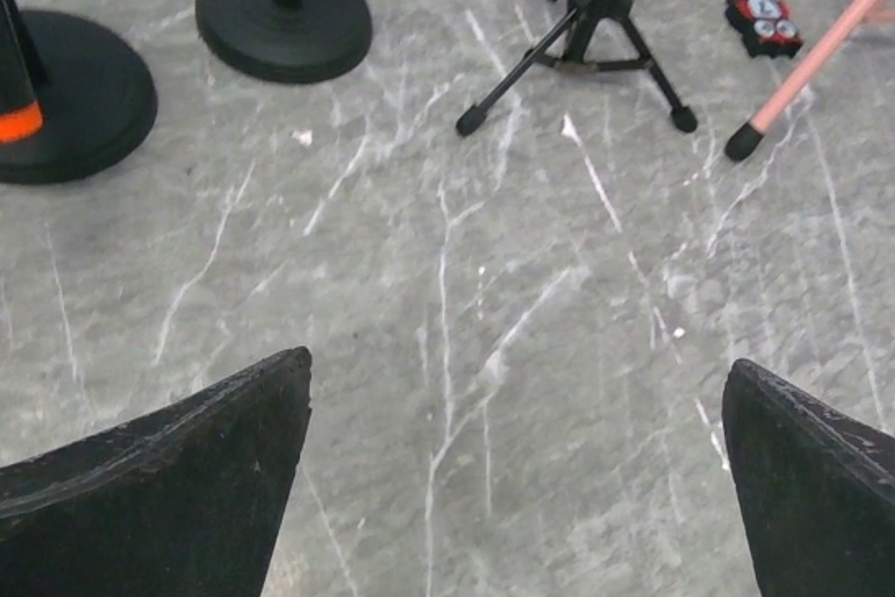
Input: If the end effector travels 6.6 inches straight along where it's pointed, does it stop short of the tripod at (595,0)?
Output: Yes.
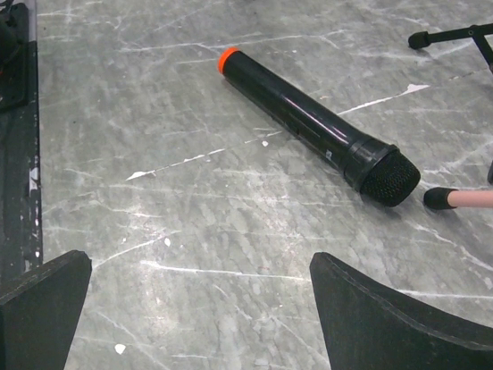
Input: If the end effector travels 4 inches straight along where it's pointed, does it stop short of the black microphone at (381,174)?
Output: Yes.
